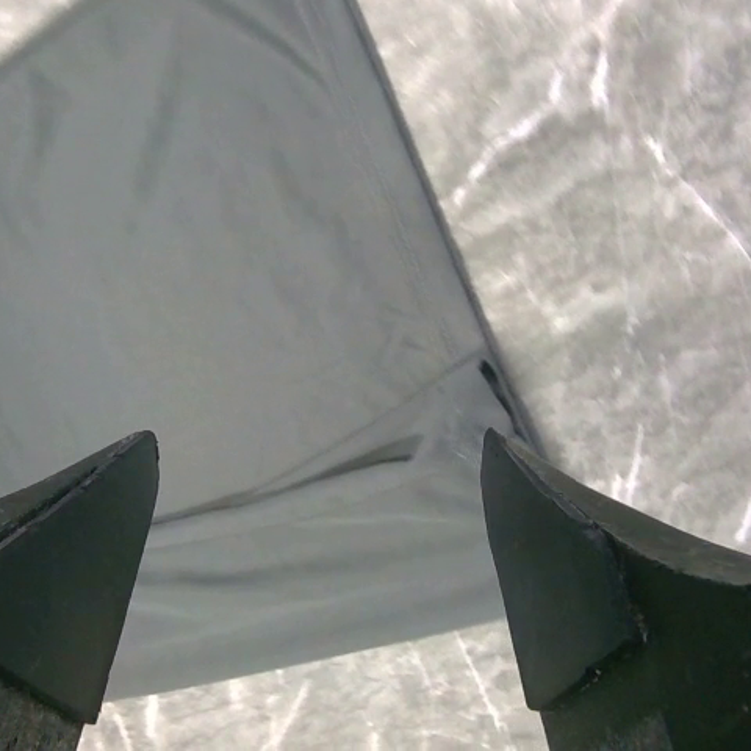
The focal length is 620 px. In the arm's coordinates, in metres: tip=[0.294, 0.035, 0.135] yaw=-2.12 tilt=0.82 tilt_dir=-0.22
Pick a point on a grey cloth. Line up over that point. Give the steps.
Grey cloth: pixel (171, 230)
Where the gripper would land: (423, 384)
Gap right in the picture ≈ -0.124 m
Gap up in the picture ≈ 0.070 m
Picture right, in the arm's axes = (cos(yaw), sin(yaw)) = (cos(-2.12), sin(-2.12)) = (-0.522, -0.853)
Picture up, in the arm's axes = (-sin(yaw), cos(yaw)) = (0.853, -0.522)
Move = gap right × picture right + gap up × picture up = -0.124 × (-0.522, -0.853) + 0.070 × (0.853, -0.522) = (0.124, 0.069) m
Target = tip + move = (0.294, 0.035) + (0.124, 0.069) = (0.418, 0.104) m
Length of the move = √(0.124² + 0.069²) = 0.142 m
Lined up to begin with (within 0.02 m)? 0.142 ≥ 0.02, so no
